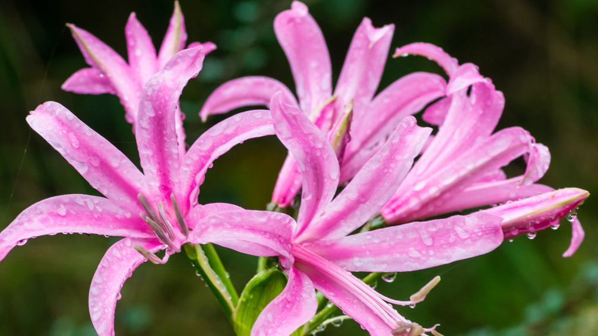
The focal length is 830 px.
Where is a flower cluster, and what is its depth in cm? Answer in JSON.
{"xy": [313, 171], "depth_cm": 20.6}
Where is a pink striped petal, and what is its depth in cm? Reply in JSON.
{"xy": [414, 244], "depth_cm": 21.2}
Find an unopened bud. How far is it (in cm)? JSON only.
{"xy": [537, 211], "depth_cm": 22.1}
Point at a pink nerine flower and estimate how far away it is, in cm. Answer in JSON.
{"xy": [342, 252], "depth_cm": 21.7}
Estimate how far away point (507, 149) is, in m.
0.245
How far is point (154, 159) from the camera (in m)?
0.210
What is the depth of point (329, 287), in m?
0.215
